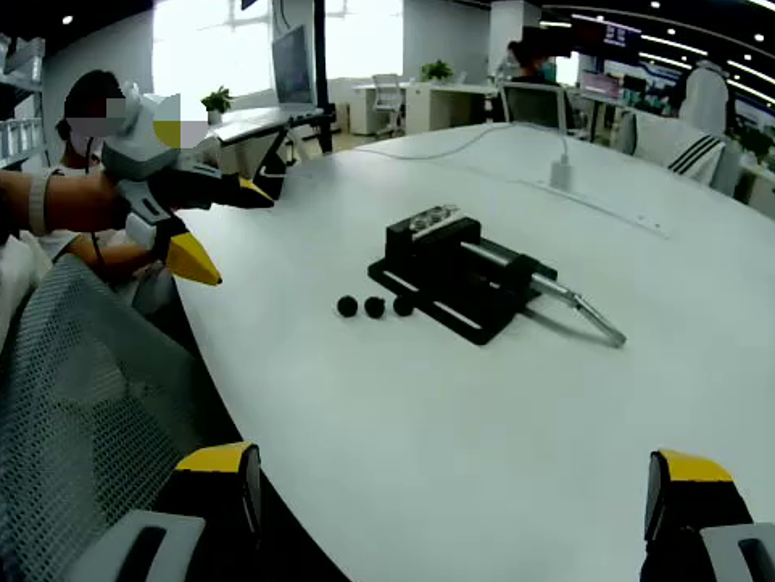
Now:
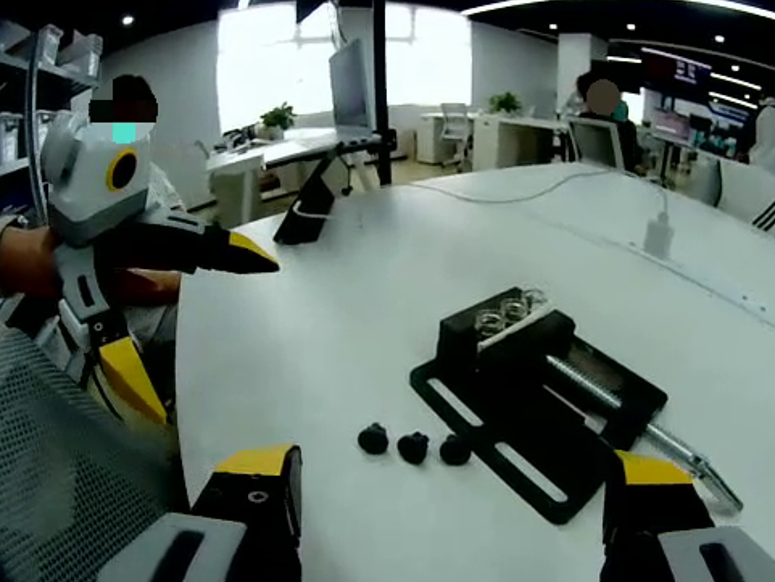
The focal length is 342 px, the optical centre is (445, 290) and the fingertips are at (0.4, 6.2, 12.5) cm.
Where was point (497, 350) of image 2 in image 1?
[426, 240]
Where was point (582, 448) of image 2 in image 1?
[492, 297]
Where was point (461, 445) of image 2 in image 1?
[408, 303]
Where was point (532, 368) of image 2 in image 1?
[452, 250]
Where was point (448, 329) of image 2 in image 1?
[392, 232]
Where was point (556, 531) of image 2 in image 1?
[479, 350]
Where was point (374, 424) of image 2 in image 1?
[347, 296]
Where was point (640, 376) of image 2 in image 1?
[536, 261]
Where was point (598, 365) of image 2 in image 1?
[500, 250]
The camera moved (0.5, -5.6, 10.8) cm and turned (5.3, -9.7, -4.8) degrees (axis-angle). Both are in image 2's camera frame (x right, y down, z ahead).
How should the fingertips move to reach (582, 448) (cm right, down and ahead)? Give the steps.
In image 1: (492, 297)
Lens distortion: too large to triangulate
Depth ≈ 16.7 cm
Right of the camera ≈ 7.7 cm
Down from the camera ≈ 8.9 cm
From the fingertips = (right, down, depth) − fingertips = (7.7, 8.9, 16.7) − (0.4, 6.2, 12.5) = (7.3, 2.7, 4.2) cm
Is that point where the fingertips would close? no
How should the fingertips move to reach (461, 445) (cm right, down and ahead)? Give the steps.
In image 1: (408, 303)
Lens distortion: too large to triangulate
Depth ≈ 18.7 cm
Right of the camera ≈ 0.9 cm
Down from the camera ≈ 9.1 cm
From the fingertips = (right, down, depth) − fingertips = (0.9, 9.1, 18.7) − (0.4, 6.2, 12.5) = (0.5, 2.9, 6.2) cm
Is that point where the fingertips would close? no
